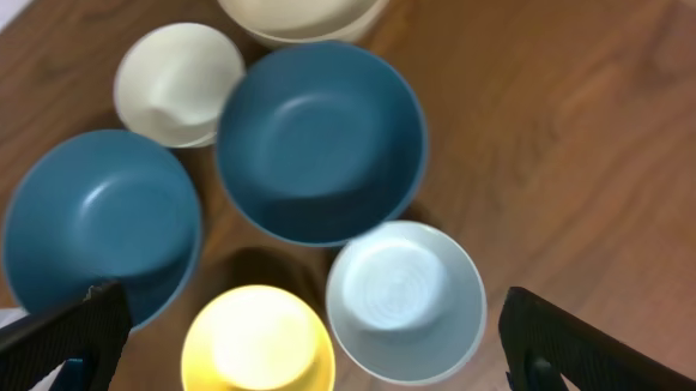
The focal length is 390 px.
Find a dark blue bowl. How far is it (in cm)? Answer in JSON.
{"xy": [321, 137], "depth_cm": 37.2}
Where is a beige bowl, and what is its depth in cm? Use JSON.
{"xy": [297, 0], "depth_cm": 40.4}
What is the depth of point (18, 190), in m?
0.330
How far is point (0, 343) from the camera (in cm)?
6.1
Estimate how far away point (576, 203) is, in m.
0.341
